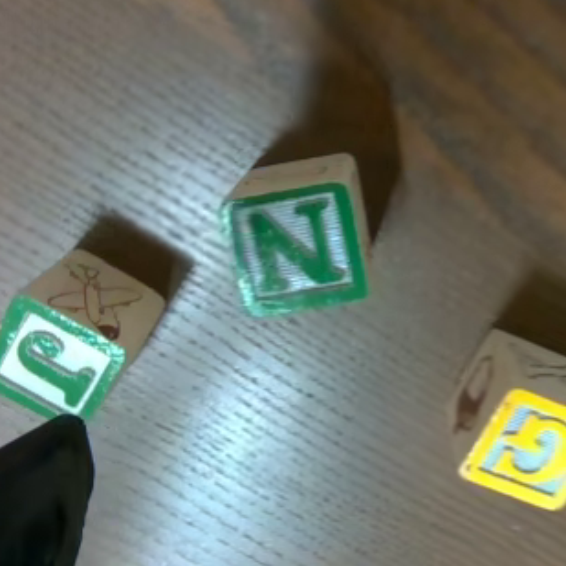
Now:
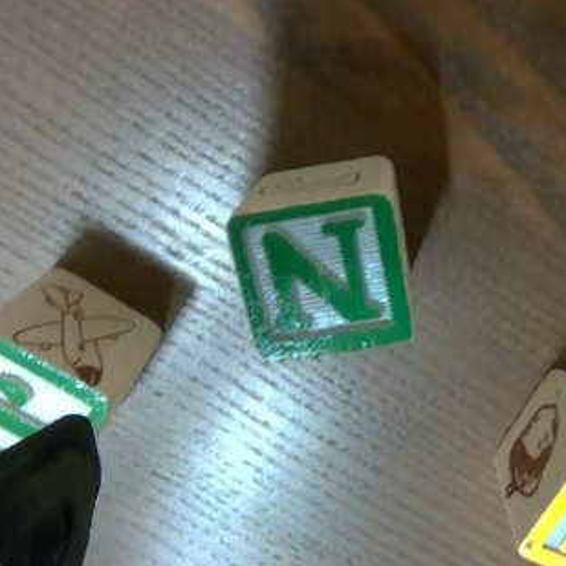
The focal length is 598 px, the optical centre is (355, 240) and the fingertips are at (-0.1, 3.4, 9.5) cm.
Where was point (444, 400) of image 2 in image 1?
[401, 356]
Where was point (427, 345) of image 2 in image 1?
[387, 311]
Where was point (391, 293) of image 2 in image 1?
[350, 261]
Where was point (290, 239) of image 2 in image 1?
[270, 218]
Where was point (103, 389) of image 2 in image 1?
[120, 343]
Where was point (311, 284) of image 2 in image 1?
[286, 254]
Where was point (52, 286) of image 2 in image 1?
[74, 264]
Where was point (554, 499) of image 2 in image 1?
[485, 428]
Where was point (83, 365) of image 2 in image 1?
[103, 324]
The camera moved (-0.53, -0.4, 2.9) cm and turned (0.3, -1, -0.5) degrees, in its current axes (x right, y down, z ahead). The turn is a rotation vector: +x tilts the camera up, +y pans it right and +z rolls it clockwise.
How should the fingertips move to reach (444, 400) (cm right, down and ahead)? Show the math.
Same point in image 1: (401, 356)
Lens distortion: small
With the camera's turn undone = (401, 356) rotated by (-0.3, 1, 0.5) degrees = (411, 360)
Disparity in y = 360 − 400 = -40 px
Pixels from centre = 360 − 240 = 120 px
Depth = (focal length × move down − pixels from centre × move ahead) ÷ disparity = (598 × (-0.4) − 120 × 2.9) ÷ (-40) = (-239.2 − 348) ÷ (-40) = -587.2 ÷ (-40) = 14.7 cm
Right of the camera = (x − centre x) × depth ÷ focal length = (444 − 355) × 14.7 ÷ 598 = 2.2 cm
Down from the camera = (y − centre y) × depth ÷ focal length = (400 − 240) × 14.7 ÷ 598 = 3.9 cm
From the fingertips = (right, down, depth) − fingertips = (2.2, 3.9, 14.7) − (-0.1, 3.4, 9.5) = (2.3, 0.5, 5.2) cm
Between the fingers? no
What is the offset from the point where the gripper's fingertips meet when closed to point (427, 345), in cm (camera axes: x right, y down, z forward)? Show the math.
Same point in image 1: (387, 311)
Lens distortion: small
With the camera's turn undone = (387, 311) rotated by (-0.3, 1, 0.5) degrees = (397, 315)
Disparity in x = 397 − 427 = -30 px
Pixels from centre = 397 − 355 = 42 px
Depth = (focal length × move right − pixels from centre × move ahead) ÷ disparity = (598 × (-0.53) − 42 × 2.9) ÷ (-30) = (-316.94 − 121.8) ÷ (-30) = -438.74 ÷ (-30) = 14.6 cm
Right of the camera = (x − centre x) × depth ÷ focal length = (427 − 355) × 14.6 ÷ 598 = 1.8 cm
Down from the camera = (y − centre y) × depth ÷ focal length = (345 − 240) × 14.6 ÷ 598 = 2.6 cm
From the fingertips = (right, down, depth) − fingertips = (1.8, 2.6, 14.6) − (-0.1, 3.4, 9.5) = (1.9, -0.8, 5.1) cm
Between the fingers? no
